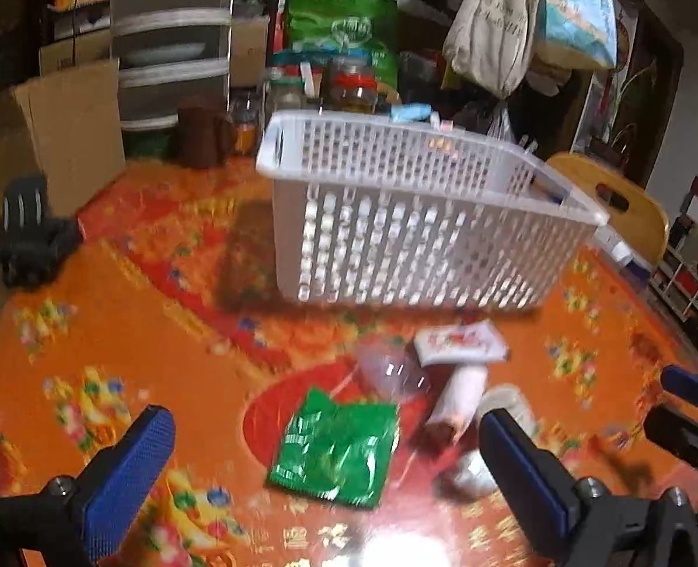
Could you estimate how far the pale pink soft roll seen at (462,396) is from the camera? Use a full sentence.
Relative to the camera, the pale pink soft roll seen at (462,396) sits at a depth of 20.8 centimetres.

how about the white perforated basket seen at (412,227), is it farther than 60 centimetres from the camera
(yes/no)
no

Next: the green foil packet seen at (337,452) or the orange patterned tablecloth seen at (132,309), which is closer to the camera? Use a full sentence.
In the comparison between the green foil packet seen at (337,452) and the orange patterned tablecloth seen at (132,309), the closer to the camera is the green foil packet.

How far does the camera sit from pixel (198,562)? Use a full sentence.
From the lens, pixel (198,562) is about 13.5 centimetres away.

Which is farther out, pixel (347,310) or pixel (335,548)? Use a full sentence.
Of the pair pixel (347,310) and pixel (335,548), the one farther out is pixel (347,310).

I'd like the distance from the camera to pixel (434,75). Use a full sentence.
Looking through the camera, pixel (434,75) is about 115.0 centimetres away.

If you measured from the camera, would pixel (585,466) or pixel (184,77) be closer? Use a full sentence.
Between pixel (585,466) and pixel (184,77), the one closer to the camera is pixel (585,466).

